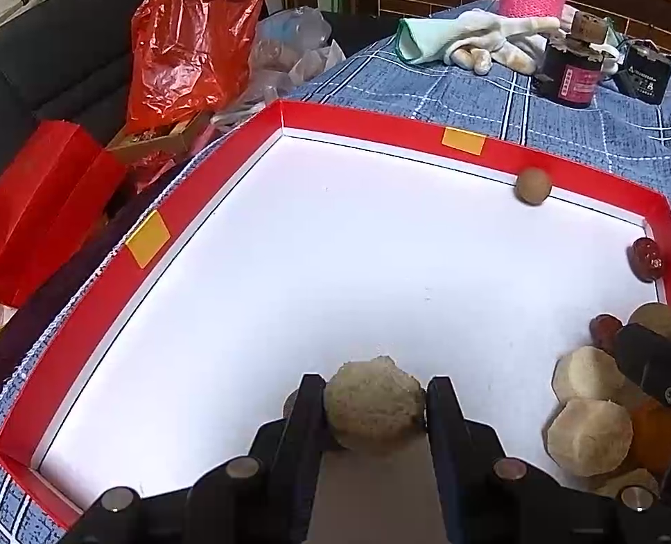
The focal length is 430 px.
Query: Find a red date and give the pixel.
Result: (647, 257)
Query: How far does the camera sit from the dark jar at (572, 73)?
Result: Around 30.6cm.
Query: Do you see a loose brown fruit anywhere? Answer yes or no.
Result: yes
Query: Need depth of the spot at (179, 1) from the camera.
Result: About 66.3cm.
